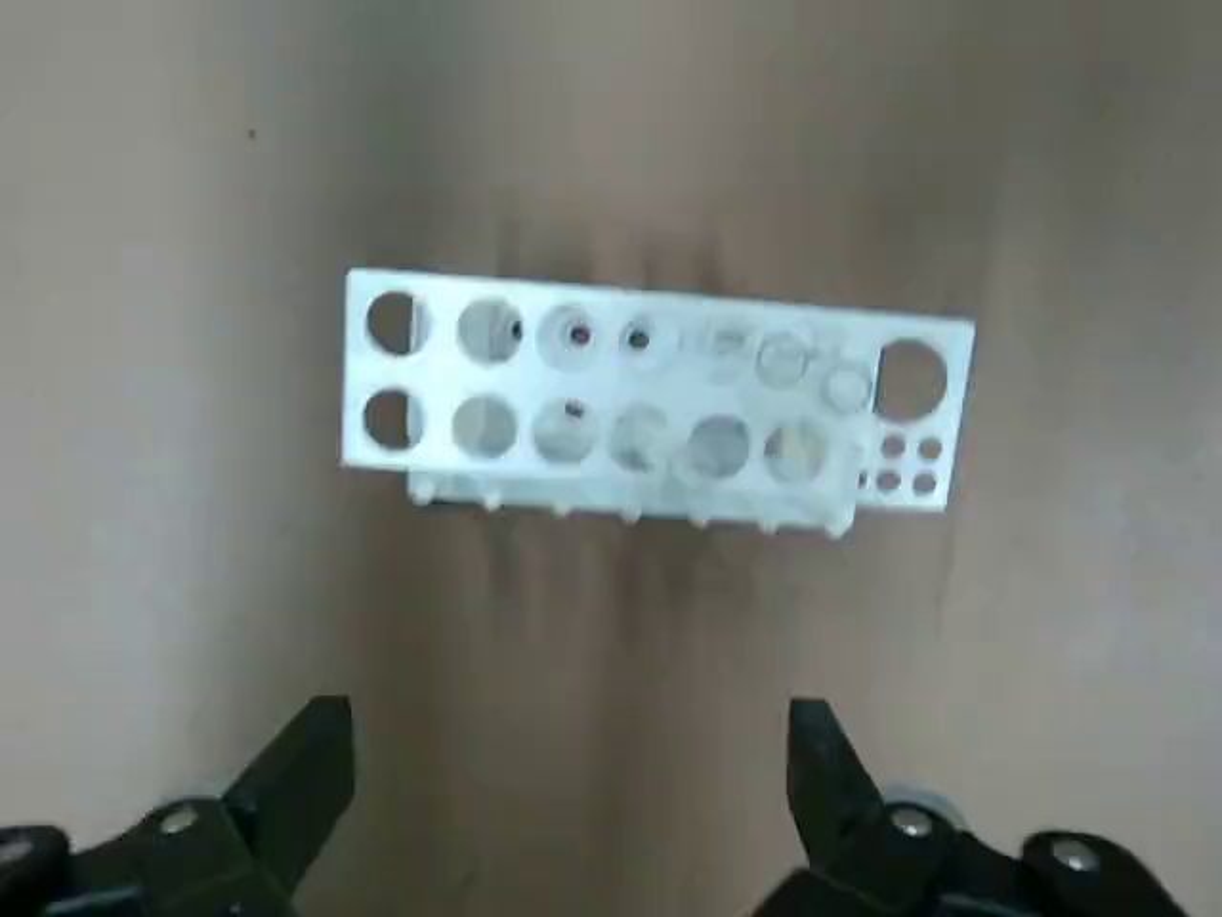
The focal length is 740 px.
Let's figure out how wide the rack is. Use a full sentence.
A gripper closing on the rack needs an opening of about 8.3 cm.
how far away is the rack from the camera in this shot
Use a full sentence.
The distance between the camera and the rack comes out to 26.3 cm.
How far does the rack extend at its longest? Use a full sentence.
The longest measurement of the rack is around 22.2 cm.
